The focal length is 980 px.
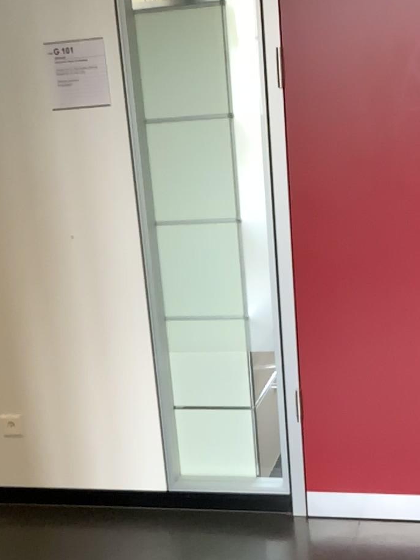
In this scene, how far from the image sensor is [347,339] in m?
3.31

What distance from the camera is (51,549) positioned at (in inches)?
133

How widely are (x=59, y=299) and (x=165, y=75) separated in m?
0.87

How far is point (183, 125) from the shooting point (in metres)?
3.41

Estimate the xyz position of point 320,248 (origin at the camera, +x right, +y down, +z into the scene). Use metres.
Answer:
(0.37, -0.10, 3.26)

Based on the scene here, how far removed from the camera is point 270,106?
10.5 ft

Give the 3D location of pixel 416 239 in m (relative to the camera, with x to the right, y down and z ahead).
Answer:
(0.67, -0.13, 3.18)

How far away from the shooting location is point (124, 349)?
353 centimetres

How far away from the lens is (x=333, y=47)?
3.11 m

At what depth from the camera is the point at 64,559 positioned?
3.31 metres

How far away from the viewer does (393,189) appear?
3.16 metres

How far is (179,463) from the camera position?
3.67 m

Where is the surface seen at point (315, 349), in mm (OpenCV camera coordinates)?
(363, 237, 3339)
